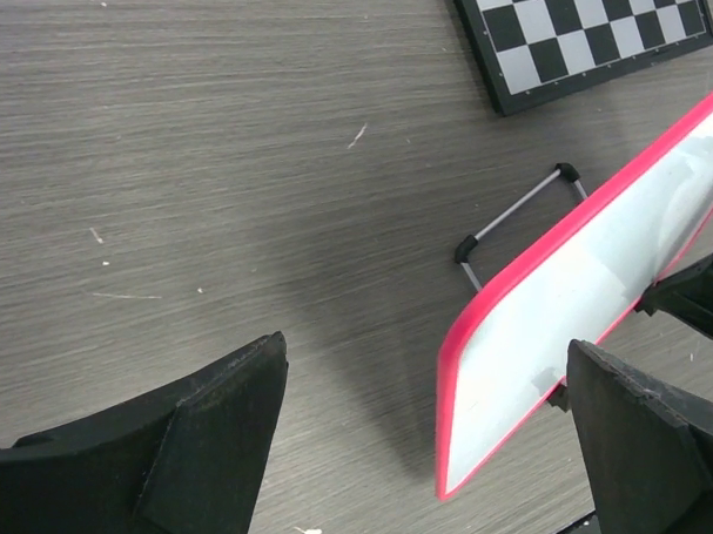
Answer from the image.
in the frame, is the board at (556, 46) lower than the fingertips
no

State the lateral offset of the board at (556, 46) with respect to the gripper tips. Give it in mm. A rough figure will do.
right by 112 millimeters

